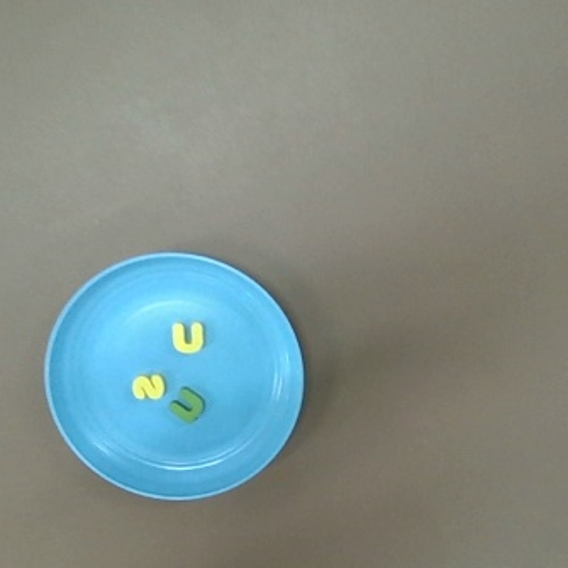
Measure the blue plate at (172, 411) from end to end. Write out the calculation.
True size ≈ 19.7 cm
Edge pixels: (46, 376), (302, 376)
Size in the image = 302 − 46 = 256 px
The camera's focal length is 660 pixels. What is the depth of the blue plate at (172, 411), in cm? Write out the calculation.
Distance = focal length × true size / size in the image = 660 × 19.7 / 256 = 50.8 cm
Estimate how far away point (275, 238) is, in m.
0.506
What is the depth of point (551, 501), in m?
0.569
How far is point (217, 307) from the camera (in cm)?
50.9
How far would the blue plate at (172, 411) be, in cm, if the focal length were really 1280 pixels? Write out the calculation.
Distance = focal length × true size / size in the image = 1280 × 19.7 / 256 = 98.5 cm
